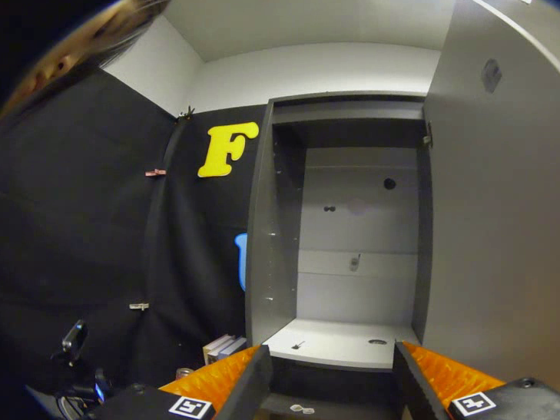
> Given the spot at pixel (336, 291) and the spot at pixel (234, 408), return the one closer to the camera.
the spot at pixel (234, 408)
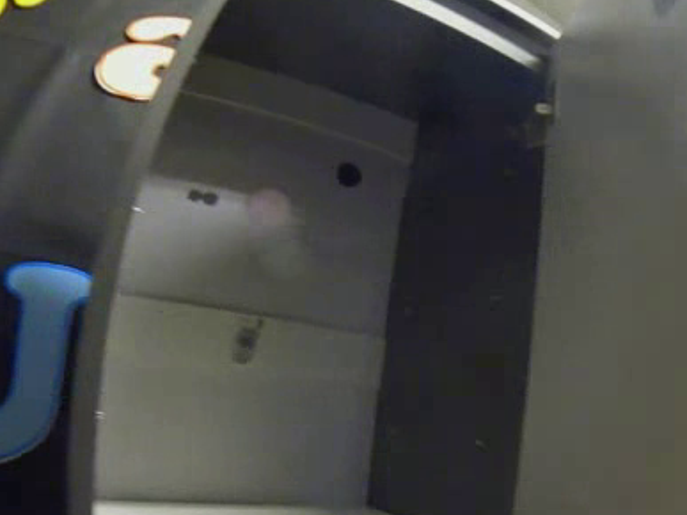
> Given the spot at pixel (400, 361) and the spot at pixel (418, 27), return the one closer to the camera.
the spot at pixel (418, 27)
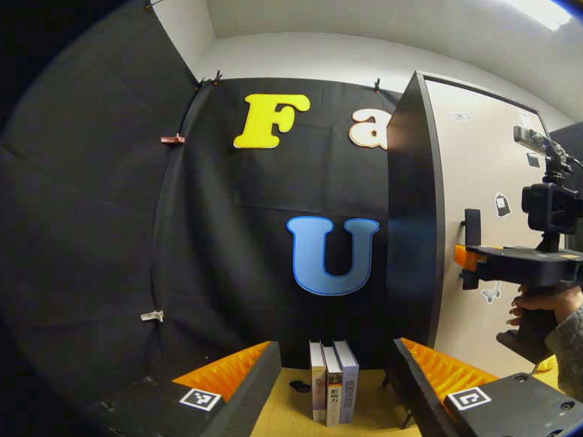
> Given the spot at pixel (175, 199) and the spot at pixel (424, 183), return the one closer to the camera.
the spot at pixel (424, 183)
